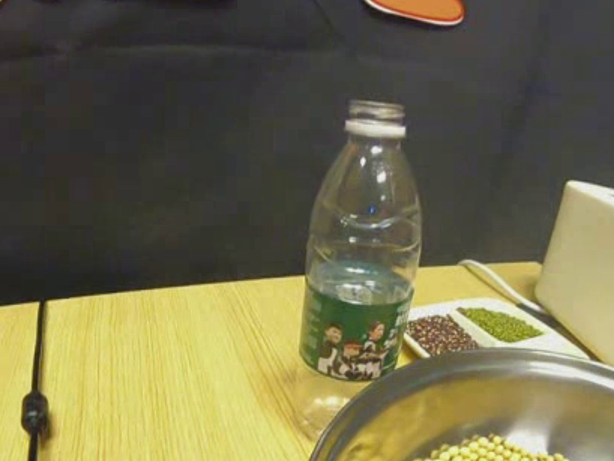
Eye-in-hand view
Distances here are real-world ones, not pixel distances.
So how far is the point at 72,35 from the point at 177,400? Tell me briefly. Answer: I get 0.406 meters.
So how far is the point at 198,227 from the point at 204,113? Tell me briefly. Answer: I get 0.146 meters.
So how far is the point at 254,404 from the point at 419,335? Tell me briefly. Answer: I get 0.154 meters.
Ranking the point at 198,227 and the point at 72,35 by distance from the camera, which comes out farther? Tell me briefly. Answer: The point at 198,227 is the more distant one.
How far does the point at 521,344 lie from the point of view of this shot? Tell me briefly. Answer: 0.384 meters, roughly.
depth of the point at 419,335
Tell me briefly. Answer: Roughly 0.385 meters from the viewpoint.
